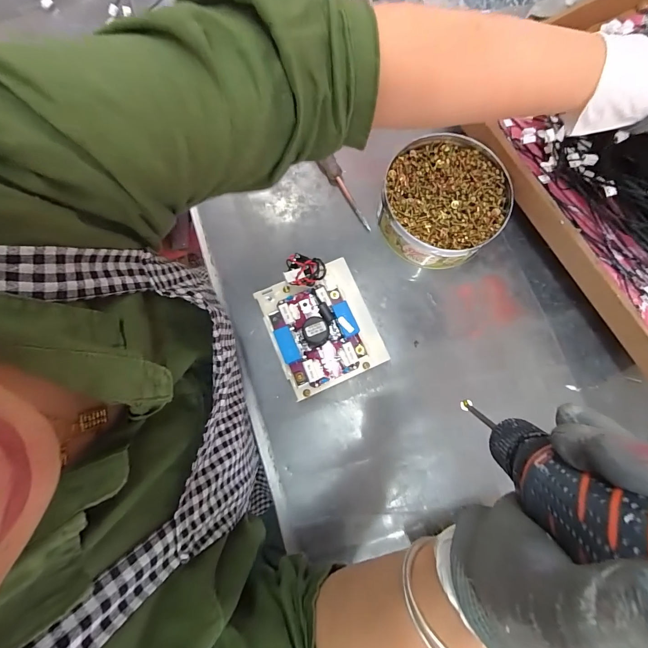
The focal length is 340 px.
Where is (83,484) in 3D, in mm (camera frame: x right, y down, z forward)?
(-115, 77, 178)

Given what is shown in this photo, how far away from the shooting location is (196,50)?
0.562 ft

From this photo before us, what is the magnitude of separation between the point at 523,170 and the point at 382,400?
30.1 centimetres

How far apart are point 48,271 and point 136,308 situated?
0.181ft

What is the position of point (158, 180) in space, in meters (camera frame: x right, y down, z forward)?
(-0.091, -0.081, 0.190)

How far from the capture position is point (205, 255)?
16.66 inches

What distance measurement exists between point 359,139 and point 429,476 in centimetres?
34.4

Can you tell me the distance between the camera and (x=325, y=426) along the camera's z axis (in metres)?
0.39

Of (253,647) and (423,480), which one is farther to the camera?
(423,480)

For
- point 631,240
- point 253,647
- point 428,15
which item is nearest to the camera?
point 428,15

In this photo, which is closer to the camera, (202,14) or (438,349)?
(202,14)

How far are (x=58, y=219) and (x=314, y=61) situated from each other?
0.512 ft

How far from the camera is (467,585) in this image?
15.7cm

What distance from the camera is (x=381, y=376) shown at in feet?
1.32

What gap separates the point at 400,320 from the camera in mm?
409

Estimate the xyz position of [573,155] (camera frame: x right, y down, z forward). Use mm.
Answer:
(280, -188, 350)

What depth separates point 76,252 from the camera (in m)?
0.18

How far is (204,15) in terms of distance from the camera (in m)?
0.17

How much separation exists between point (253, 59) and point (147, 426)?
23.4 cm

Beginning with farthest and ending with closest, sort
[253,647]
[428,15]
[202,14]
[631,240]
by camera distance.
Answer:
[631,240] → [253,647] → [428,15] → [202,14]

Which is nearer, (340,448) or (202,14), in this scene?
(202,14)

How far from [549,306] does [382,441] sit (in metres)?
0.26

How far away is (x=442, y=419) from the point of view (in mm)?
388
